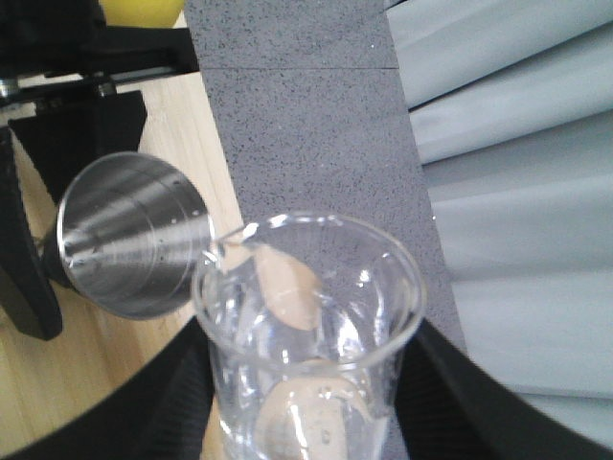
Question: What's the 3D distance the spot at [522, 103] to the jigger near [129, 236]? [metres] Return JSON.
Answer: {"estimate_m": 0.455}

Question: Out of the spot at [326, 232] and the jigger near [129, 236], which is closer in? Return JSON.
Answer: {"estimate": "spot at [326, 232]"}

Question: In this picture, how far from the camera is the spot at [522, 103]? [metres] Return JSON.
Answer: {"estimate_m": 0.489}

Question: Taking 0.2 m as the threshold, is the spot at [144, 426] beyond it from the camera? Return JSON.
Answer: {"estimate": false}

